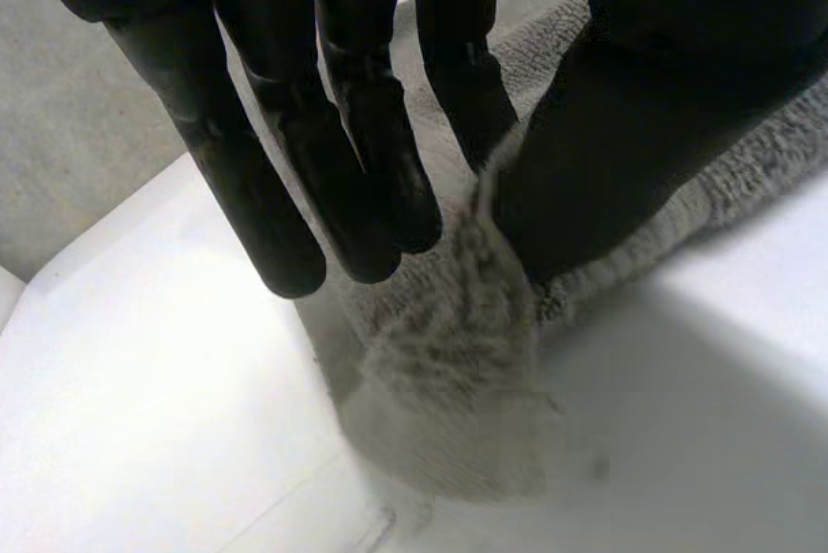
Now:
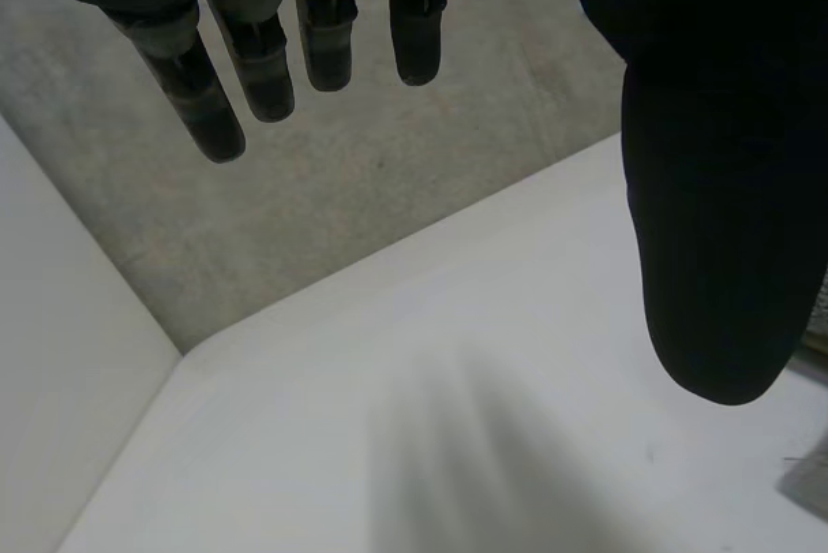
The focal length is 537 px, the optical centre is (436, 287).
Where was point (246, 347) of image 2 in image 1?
[104, 243]
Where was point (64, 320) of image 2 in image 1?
out of view
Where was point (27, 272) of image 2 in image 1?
out of view
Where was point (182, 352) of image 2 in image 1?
[25, 281]
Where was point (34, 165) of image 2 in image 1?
out of view
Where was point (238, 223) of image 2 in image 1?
[46, 96]
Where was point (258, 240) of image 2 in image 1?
[83, 117]
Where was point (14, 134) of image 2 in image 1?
out of view
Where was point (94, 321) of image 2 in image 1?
out of view
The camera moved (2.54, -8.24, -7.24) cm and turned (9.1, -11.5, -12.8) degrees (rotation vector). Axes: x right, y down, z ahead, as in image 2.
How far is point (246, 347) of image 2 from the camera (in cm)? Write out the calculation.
Match in image 1: (104, 243)
Lens distortion: small
Without the rotation = (104, 243) rotated by (-9.1, 11.5, 12.8) degrees = (247, 274)
Shift in y = 274 − 347 = -73 px
Pixels from centre = 274 − 287 = -13 px
Depth = (focal length × move down − pixels from centre × move ahead) / shift = (537 × (-8.24) − (-13) × (-7.24)) / (-73) = (-4424.88 − 94.12) / (-73) = -4519 / (-73) = 61.9 cm
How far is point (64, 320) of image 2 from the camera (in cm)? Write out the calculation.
Match in image 1: out of view, so can't triangulate
Depth by eye ≈ 53.5 cm
